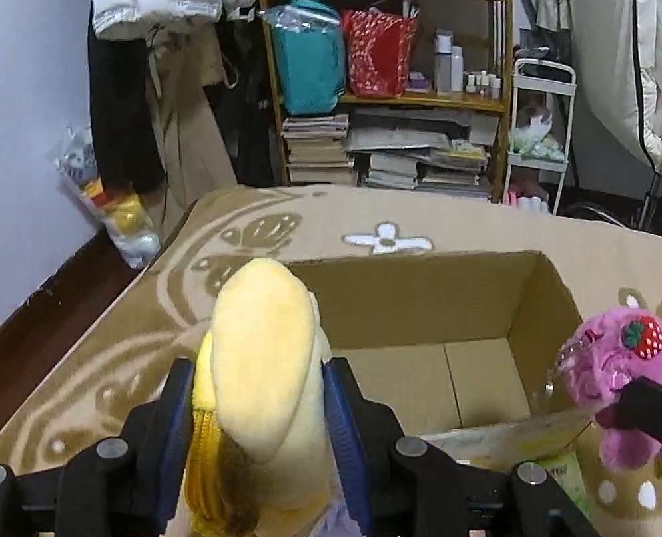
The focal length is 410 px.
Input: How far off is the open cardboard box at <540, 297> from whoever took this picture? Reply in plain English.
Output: About 0.310 metres.
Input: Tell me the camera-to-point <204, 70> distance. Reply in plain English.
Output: Somewhere near 1.017 metres.
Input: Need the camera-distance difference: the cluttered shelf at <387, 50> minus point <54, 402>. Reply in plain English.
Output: 0.671 metres farther.
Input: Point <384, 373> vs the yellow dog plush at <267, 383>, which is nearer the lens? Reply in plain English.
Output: The yellow dog plush at <267, 383>.
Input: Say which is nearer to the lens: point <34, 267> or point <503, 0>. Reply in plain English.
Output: Point <503, 0> is closer.
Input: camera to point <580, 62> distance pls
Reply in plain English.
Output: 0.894 metres from the camera.
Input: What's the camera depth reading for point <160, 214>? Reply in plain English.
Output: Roughly 1.142 metres from the viewpoint.
